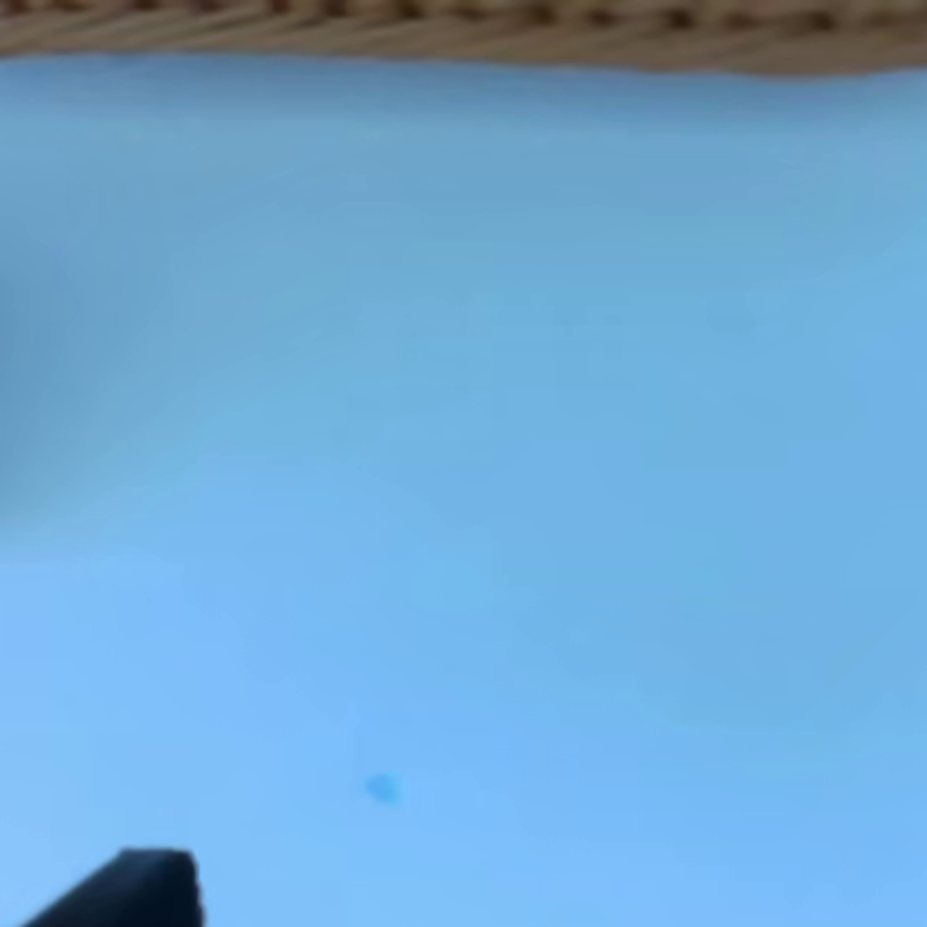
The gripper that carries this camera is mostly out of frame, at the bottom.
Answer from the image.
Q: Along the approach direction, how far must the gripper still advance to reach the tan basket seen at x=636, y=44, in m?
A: 0.231 m.
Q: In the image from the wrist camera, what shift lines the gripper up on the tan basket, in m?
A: 0.005 m left, 0.062 m up.
